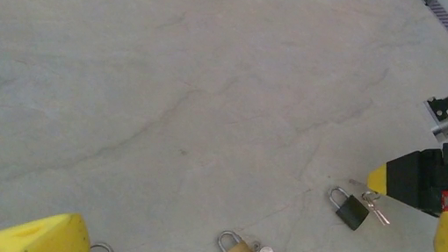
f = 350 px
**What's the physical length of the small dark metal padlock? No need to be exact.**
5 cm.

